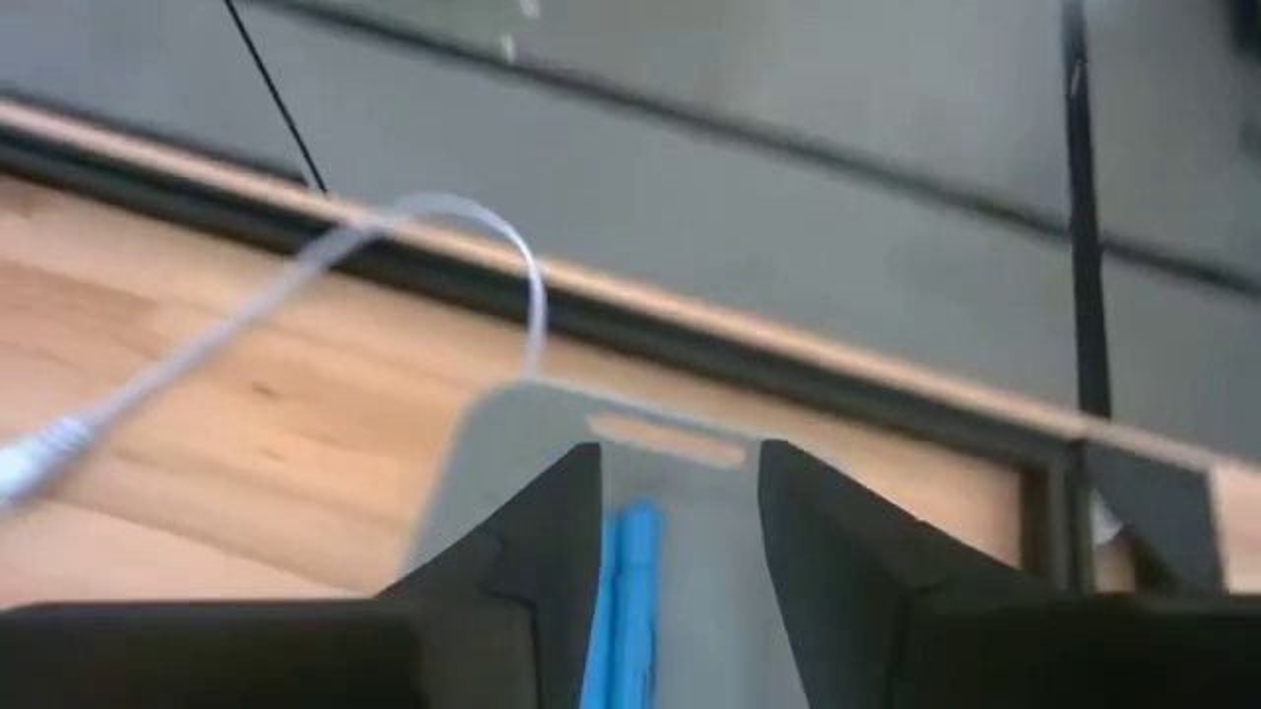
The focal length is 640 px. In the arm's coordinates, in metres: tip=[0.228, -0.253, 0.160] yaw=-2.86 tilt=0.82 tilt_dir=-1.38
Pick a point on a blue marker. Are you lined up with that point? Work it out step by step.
Blue marker: at (625, 601)
Going straight down, the gripper lands at: (614, 580)
Offset right in the picture ≈ 0.005 m
Offset up in the picture ≈ -0.008 m
Picture right, in the arm's axes = (cos(yaw), sin(yaw)) = (cos(-2.86), sin(-2.86)) = (-0.961, -0.278)
Picture up, in the arm's axes = (-sin(yaw), cos(yaw)) = (0.278, -0.961)
Move = offset right × picture right + offset up × picture up = 0.005 × (-0.961, -0.278) + (-0.008) × (0.278, -0.961) = (-0.007, 0.006) m
Target = tip + move = (0.228, -0.253) + (-0.007, 0.006) = (0.221, -0.247) m
Distance to move = √((-0.007)² + 0.006²) = 0.009 m
Lined up (within 0.02 m)? 0.009 < 0.02, so yes
